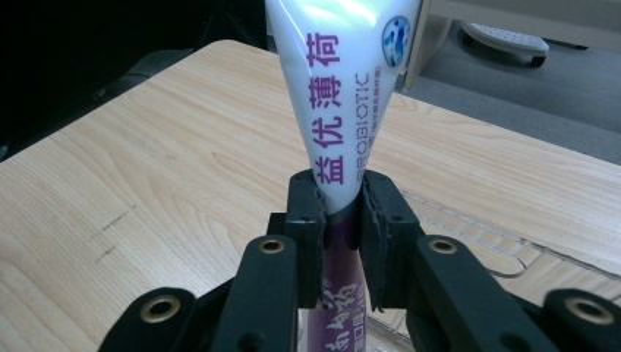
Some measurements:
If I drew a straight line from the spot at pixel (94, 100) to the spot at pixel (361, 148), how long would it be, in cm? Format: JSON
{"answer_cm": 162.2}

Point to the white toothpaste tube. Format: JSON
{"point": [340, 94]}

